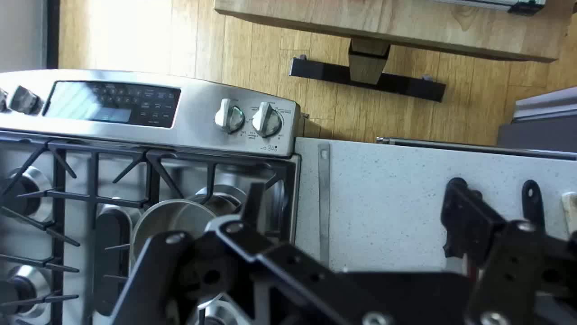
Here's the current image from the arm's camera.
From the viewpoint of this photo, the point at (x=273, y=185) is 2 feet away.
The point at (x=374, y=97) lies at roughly 5 feet from the camera.
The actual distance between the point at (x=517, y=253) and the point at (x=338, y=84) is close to 5 feet.
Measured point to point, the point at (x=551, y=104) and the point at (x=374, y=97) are 2 feet apart.
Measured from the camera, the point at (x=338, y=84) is 5 feet away.
